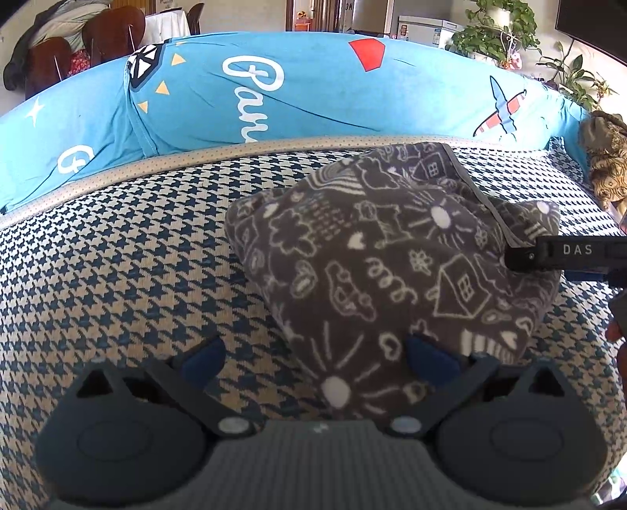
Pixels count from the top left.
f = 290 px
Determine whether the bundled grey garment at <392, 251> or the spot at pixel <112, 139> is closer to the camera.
the bundled grey garment at <392, 251>
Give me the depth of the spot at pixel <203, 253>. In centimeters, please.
24.3 cm
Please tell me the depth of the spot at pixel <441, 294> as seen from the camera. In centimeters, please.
15.7 cm
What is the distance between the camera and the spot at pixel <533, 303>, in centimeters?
16.3 cm
